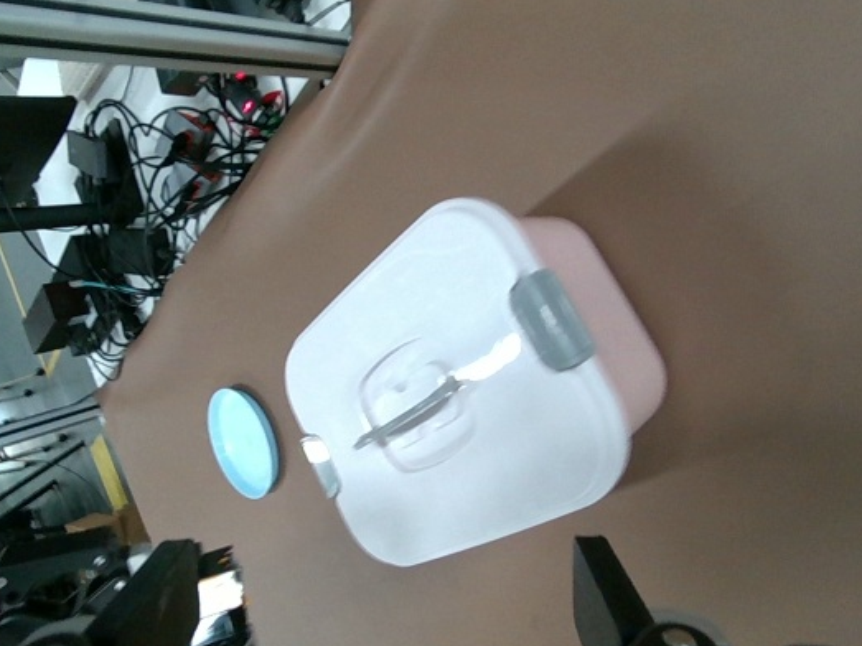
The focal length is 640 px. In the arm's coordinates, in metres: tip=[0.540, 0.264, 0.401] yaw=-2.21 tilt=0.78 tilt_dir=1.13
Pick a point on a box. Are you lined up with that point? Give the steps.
Box: pixel (472, 414)
Spot straight below the gripper: (805, 292)
Offset right in the image ≈ -0.177 m
Offset up in the image ≈ -0.094 m
Image right, in the arm's axes = (cos(yaw), sin(yaw)) = (cos(-2.21), sin(-2.21)) = (-0.597, -0.803)
Image up, in the arm's axes = (-sin(yaw), cos(yaw)) = (0.803, -0.597)
Move = offset right × image right + offset up × image up = -0.177 × (-0.597, -0.803) + (-0.094) × (0.803, -0.597) = (0.030, 0.198) m
Target = tip + move = (0.540, 0.264) + (0.030, 0.198) = (0.570, 0.462) m
Distance to move = √(0.030² + 0.198²) = 0.200 m
Lined up (within 0.02 m)? 0.200 ≥ 0.02, so no
